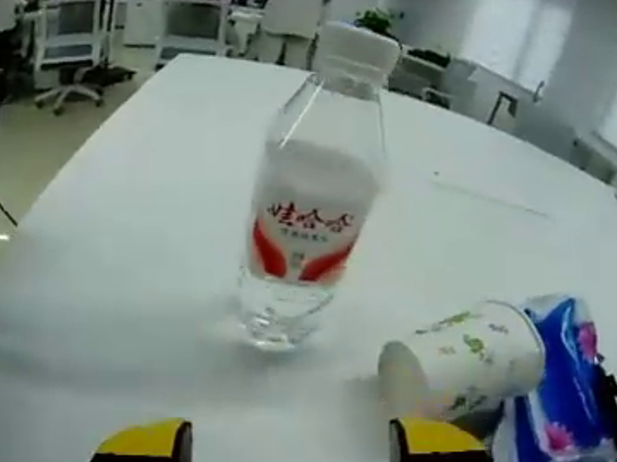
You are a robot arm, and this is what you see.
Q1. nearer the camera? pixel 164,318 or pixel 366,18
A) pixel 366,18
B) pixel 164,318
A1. B

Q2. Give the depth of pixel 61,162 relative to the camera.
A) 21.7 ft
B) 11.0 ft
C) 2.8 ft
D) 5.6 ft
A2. D

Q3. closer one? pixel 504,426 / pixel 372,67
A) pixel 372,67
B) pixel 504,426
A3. A

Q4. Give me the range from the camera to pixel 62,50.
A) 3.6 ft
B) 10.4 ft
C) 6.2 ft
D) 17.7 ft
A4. C

